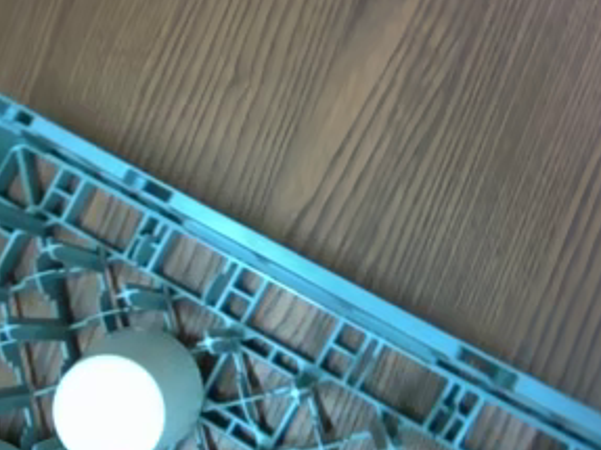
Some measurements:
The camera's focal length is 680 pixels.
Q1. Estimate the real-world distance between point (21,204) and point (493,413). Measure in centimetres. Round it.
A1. Point (21,204) and point (493,413) sit about 34 cm from each other.

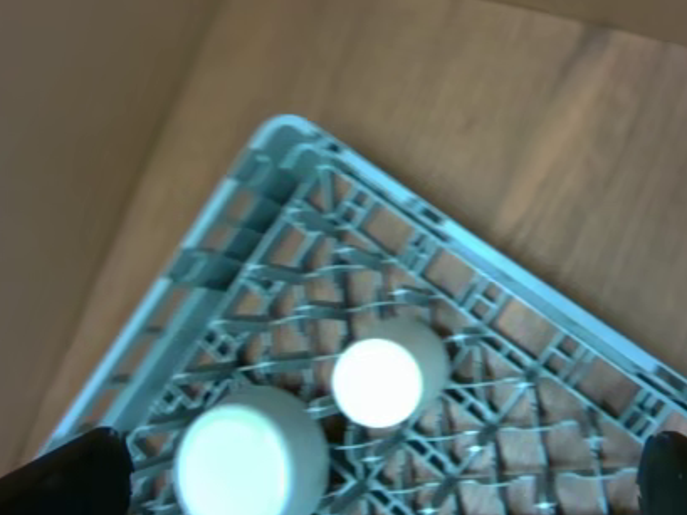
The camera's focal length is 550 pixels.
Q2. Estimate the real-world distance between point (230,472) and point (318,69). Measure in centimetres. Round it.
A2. Point (230,472) and point (318,69) sit about 38 cm from each other.

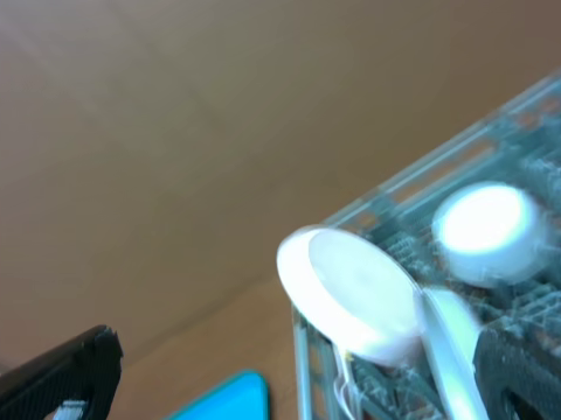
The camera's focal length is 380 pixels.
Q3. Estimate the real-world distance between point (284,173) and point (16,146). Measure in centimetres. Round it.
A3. Point (284,173) and point (16,146) sit about 45 cm from each other.

